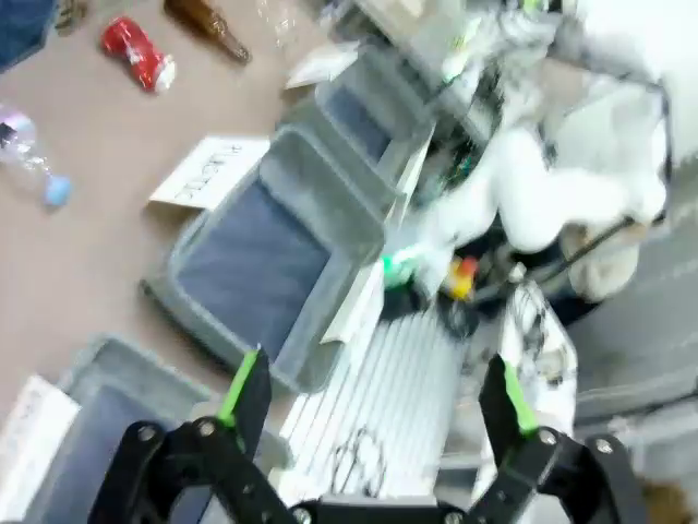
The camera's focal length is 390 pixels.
Q1. Judging by depth only, is the spot at pixel (323, 314) nearer to the viewer than the spot at pixel (614, 359)? True or false?
A1. True.

Q2. Compute the depth of the spot at pixel (161, 272) in camera coordinates. (in millimeters) Tell me briefly.
A2. Looking through the camera, the spot at pixel (161, 272) is about 343 mm away.

Q3. From this vantage point, how far off is the spot at pixel (589, 305)? (in millimeters) Tell me briefly.
A3. The z-distance from the camera to the spot at pixel (589, 305) is 2255 mm.

